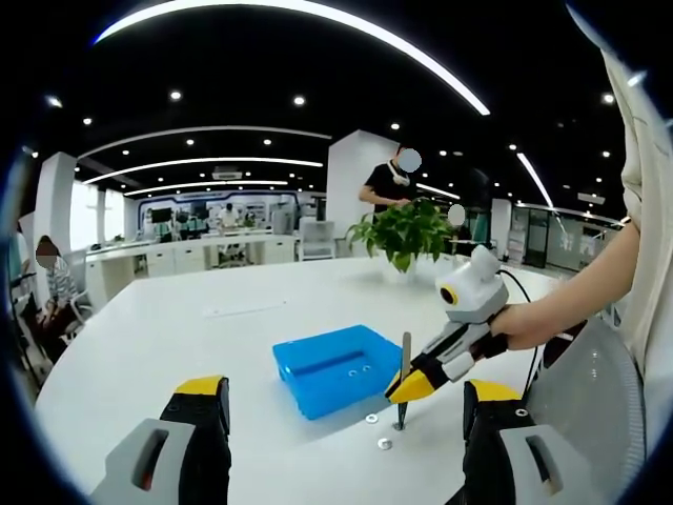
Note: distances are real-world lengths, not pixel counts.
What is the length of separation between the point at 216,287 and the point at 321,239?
2.454 meters

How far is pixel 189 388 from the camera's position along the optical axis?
0.234ft

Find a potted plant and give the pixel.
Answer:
(405,235)

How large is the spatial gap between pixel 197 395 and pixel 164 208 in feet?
19.384

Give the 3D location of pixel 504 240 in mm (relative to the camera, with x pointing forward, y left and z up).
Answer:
(4729, -4042, 889)

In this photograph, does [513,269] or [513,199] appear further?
[513,199]

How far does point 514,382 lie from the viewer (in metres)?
0.269

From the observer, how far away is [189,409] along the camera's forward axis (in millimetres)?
57

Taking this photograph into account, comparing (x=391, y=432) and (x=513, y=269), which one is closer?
(x=391, y=432)

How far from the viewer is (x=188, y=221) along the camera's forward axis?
4.292 metres

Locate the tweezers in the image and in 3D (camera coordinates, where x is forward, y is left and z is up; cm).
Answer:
(407, 351), at (22.7, -6.4, -8.5)

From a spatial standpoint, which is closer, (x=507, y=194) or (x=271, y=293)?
(x=271, y=293)

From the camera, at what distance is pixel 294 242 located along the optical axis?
9.747ft

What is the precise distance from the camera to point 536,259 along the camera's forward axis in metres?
4.032

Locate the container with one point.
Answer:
(317, 384)

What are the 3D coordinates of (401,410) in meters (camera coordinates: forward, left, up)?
(0.215, -0.059, -0.156)

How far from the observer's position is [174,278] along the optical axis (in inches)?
30.93

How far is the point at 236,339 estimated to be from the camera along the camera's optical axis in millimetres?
404

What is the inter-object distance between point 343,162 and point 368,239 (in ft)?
10.481

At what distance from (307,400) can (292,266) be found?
0.931 metres
